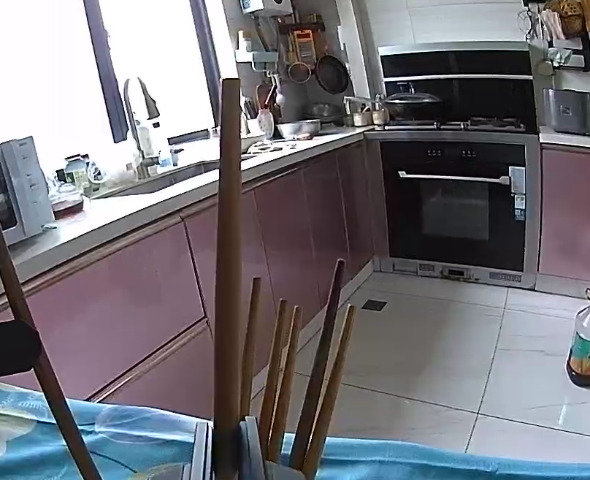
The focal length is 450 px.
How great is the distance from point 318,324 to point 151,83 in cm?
138.4

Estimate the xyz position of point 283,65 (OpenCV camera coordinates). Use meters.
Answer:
(-0.035, -1.064, 2.586)

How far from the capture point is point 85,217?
43.49 inches

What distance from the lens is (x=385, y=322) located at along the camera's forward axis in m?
2.000

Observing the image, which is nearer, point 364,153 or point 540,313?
point 540,313

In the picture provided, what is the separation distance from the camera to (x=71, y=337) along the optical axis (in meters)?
0.876

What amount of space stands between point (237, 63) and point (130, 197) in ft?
4.421

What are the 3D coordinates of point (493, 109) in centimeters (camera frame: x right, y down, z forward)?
(111.3, -75.6, 226.6)

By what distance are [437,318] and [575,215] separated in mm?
882

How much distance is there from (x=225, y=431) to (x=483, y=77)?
2.603 m

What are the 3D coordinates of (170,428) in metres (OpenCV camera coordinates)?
(-0.115, 0.175, 0.381)

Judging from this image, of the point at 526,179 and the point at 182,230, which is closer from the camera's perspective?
the point at 182,230

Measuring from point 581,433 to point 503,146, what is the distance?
1.318m

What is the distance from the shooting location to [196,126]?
232.3 cm

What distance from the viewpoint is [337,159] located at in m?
2.067

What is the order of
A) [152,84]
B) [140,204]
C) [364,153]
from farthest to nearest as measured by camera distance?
[364,153] > [152,84] > [140,204]

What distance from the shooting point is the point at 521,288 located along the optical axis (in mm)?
2137

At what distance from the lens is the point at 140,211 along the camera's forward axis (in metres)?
1.056

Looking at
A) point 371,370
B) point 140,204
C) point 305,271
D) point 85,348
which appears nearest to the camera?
point 85,348

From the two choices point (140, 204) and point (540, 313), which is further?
point (540, 313)

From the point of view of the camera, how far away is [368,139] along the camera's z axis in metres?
2.306

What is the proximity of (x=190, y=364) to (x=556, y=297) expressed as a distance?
6.028 feet

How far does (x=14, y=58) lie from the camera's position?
4.399 ft
